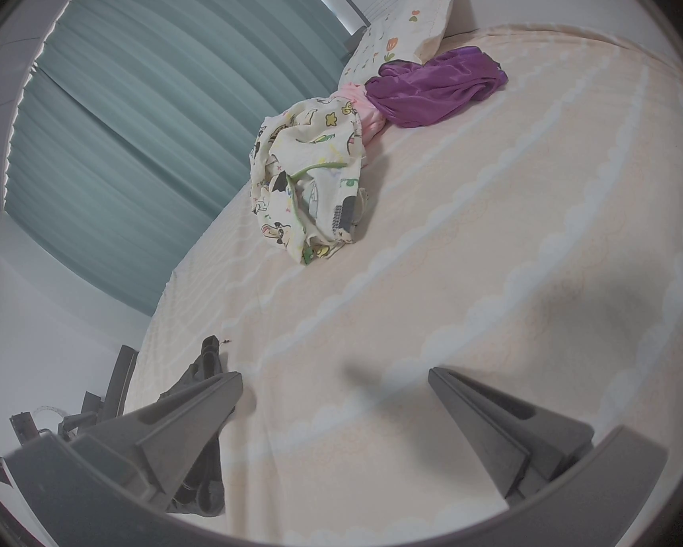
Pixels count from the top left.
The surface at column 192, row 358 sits 294 mm from the camera.
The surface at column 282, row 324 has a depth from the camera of 192 mm.
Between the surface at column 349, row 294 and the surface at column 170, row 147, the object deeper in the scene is the surface at column 170, row 147.
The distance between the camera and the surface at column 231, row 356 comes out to 219 mm.
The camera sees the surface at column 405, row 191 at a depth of 184 mm.
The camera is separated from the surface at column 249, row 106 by 1031 mm.
